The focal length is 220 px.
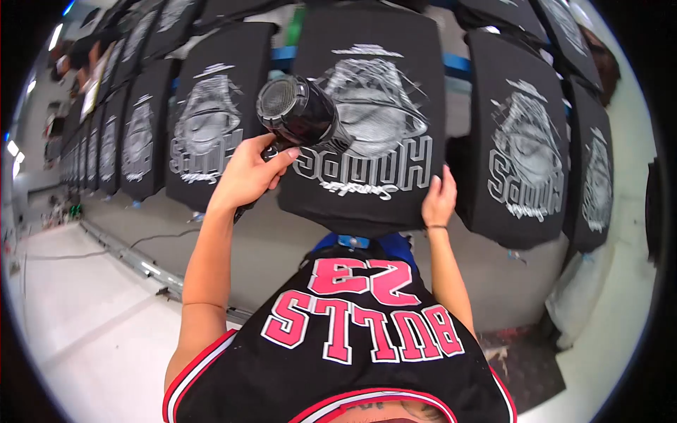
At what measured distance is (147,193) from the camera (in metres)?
0.703

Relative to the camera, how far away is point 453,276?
1.270 ft

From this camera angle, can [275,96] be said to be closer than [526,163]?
Yes

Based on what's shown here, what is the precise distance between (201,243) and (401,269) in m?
0.360

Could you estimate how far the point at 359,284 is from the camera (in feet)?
1.054

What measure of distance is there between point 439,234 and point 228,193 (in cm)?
41.7

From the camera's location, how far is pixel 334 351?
0.616 feet

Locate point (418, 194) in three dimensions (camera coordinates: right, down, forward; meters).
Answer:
(0.207, -0.043, 0.494)

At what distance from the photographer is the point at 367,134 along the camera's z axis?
1.616 feet

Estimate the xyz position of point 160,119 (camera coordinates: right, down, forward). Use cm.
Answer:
(-68.8, -37.3, 60.7)

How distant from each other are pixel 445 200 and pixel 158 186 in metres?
0.997

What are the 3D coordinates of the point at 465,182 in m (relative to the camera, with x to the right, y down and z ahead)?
(0.360, -0.080, 0.507)

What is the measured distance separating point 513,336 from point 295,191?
7.292 ft

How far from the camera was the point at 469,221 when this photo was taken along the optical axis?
48.3cm

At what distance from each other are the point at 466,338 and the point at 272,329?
0.854ft

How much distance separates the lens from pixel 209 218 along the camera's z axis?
0.268 metres

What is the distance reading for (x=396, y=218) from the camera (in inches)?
20.59

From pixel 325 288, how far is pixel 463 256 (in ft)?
4.243

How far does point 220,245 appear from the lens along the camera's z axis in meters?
0.291
